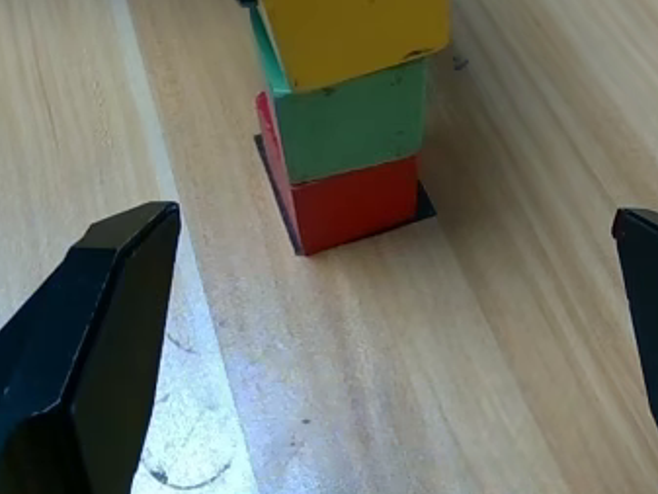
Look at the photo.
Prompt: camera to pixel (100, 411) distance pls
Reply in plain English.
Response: Around 91 millimetres.

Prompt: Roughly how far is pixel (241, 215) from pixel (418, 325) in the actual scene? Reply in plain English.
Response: approx 70 millimetres

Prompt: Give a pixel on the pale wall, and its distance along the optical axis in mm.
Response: I can't tell, because I don't see any pale wall.

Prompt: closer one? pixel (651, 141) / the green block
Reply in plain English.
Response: Looks like the green block.

